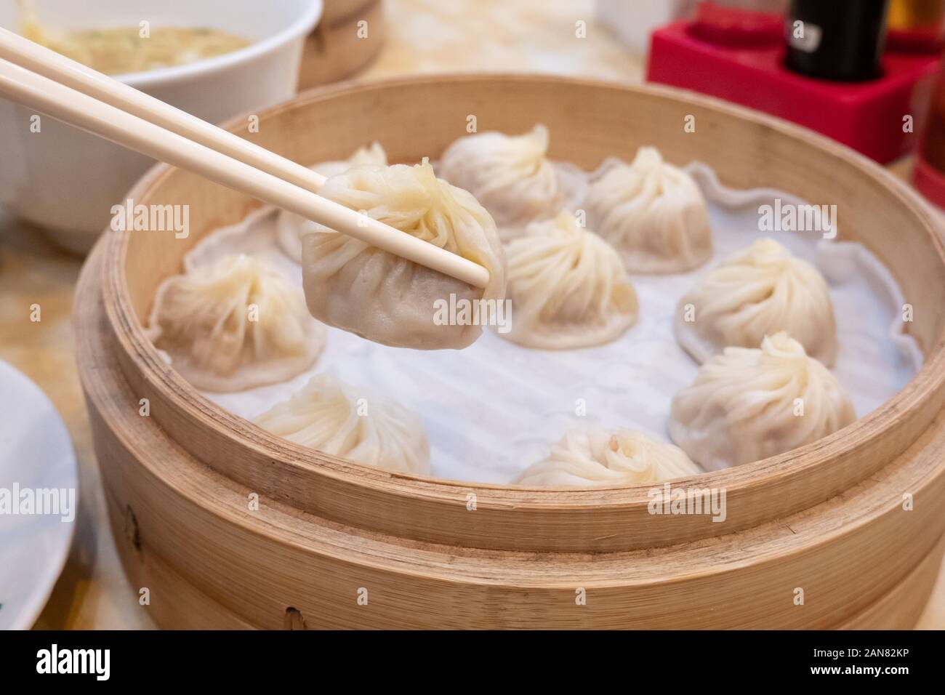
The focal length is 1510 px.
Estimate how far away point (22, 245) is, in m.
0.531
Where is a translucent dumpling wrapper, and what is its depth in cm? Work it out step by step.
Position in the image: (397, 280)
Opposite edges: (306, 235), (504, 291)
Span in the image = sqrt((504 - 306)**2 + (291 - 235)**2) = 206 px
True span ~ 4.8 cm
Depth = focal length * true span / span in the image = 1510 * 4.8 / 206 = 35.2 cm
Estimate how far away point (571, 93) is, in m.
0.509
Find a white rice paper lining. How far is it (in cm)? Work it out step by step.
Position in the image: (605, 381)
Opposite edges: (214, 398), (900, 318)
Span in the image = sqrt((900 - 214)**2 + (398 - 318)**2) = 691 px
True span ~ 19.9 cm
Depth = focal length * true span / span in the image = 1510 * 19.9 / 691 = 43.5 cm
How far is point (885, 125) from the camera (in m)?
0.563
